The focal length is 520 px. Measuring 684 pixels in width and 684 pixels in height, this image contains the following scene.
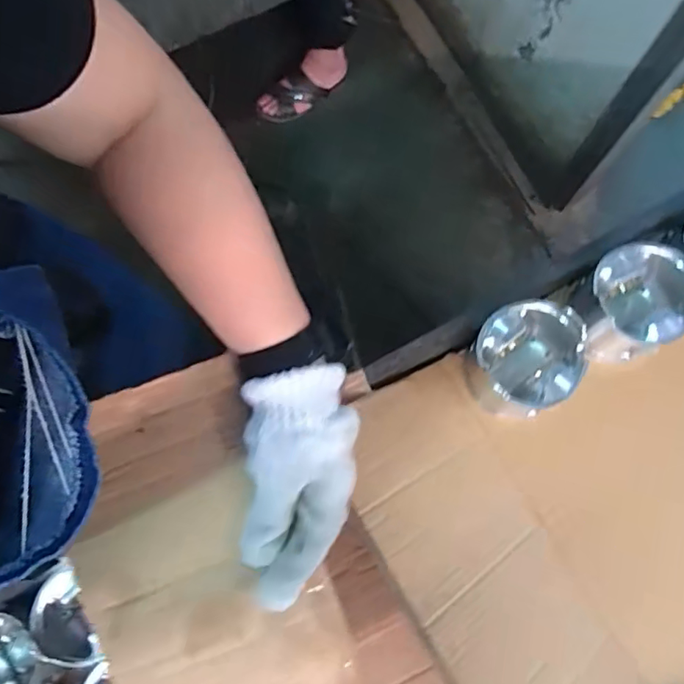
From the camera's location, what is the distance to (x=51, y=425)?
0.223m

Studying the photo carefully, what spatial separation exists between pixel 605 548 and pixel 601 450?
0.111 m

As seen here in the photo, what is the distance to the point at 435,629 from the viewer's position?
45.9cm

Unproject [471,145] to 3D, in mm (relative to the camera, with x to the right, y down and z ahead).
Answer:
(324, -479, 1312)

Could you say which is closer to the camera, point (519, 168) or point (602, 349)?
point (602, 349)

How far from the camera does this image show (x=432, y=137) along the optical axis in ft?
4.318

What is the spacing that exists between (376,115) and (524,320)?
983 mm

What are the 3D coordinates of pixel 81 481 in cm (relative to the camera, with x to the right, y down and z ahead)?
(-11.0, 6.1, 22.6)

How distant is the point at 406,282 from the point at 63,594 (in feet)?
3.210

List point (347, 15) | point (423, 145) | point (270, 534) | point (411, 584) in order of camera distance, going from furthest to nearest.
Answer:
point (423, 145)
point (347, 15)
point (411, 584)
point (270, 534)

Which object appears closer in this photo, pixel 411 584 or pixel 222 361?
pixel 222 361

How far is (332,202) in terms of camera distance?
131.7 centimetres

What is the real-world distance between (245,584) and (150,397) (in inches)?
5.68

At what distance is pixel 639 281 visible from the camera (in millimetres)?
579

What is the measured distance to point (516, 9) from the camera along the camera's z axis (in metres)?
1.132

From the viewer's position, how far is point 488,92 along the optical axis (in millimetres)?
1336

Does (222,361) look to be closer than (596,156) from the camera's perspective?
Yes

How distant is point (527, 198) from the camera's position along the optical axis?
4.301ft

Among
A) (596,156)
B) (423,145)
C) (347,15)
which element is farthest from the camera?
(423,145)

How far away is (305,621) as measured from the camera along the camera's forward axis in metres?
0.348

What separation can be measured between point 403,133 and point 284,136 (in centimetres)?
29.7

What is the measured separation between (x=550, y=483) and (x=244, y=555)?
0.402 m

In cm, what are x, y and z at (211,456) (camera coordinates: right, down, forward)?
(-8.9, 8.2, 36.6)
